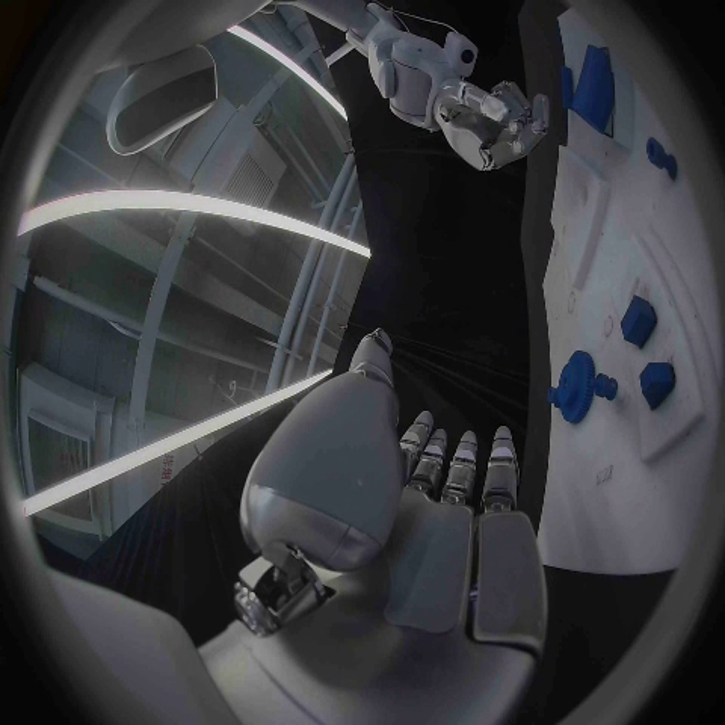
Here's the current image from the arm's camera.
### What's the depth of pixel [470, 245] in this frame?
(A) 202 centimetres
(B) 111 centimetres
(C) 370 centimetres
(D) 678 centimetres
(B) 111 centimetres

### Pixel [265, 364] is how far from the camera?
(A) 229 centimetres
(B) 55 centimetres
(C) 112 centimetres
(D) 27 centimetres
(A) 229 centimetres

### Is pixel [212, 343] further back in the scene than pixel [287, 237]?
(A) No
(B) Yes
(A) No

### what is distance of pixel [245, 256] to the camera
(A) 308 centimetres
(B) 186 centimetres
(B) 186 centimetres

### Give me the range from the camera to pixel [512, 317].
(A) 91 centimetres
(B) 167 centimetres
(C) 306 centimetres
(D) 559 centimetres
(A) 91 centimetres

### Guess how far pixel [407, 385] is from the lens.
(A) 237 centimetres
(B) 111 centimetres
(B) 111 centimetres

